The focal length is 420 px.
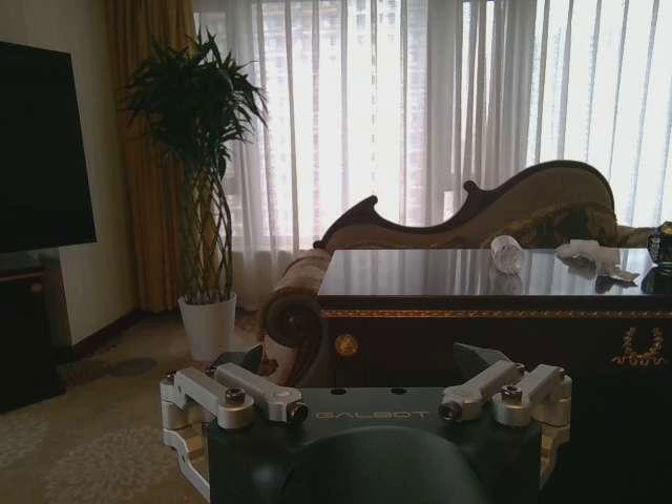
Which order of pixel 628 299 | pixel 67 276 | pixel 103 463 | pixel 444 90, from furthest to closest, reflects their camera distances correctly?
pixel 444 90 > pixel 67 276 > pixel 103 463 > pixel 628 299

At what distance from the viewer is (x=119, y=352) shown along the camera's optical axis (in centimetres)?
245.4

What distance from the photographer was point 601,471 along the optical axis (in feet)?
2.630

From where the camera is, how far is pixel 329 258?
6.852 feet

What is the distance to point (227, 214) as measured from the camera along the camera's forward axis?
2322 mm

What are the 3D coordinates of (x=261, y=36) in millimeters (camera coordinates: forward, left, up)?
(2741, 490, 1466)

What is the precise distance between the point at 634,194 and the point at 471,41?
153.9 centimetres

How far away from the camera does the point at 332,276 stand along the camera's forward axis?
883mm

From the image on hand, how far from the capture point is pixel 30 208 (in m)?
1.914

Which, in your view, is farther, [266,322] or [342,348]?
[266,322]

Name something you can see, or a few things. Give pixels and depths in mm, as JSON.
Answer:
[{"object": "wad", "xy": [507, 253], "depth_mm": 867}, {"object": "table", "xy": [462, 286], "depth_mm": 794}]

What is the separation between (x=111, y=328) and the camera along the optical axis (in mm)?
2671

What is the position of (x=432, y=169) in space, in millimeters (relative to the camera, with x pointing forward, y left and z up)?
(2858, -666, 601)

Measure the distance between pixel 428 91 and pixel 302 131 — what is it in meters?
0.888

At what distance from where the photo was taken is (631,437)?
78.2cm

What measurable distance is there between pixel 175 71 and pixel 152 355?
5.120 ft

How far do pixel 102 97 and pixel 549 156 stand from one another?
2.946 metres

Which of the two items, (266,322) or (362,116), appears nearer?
(266,322)
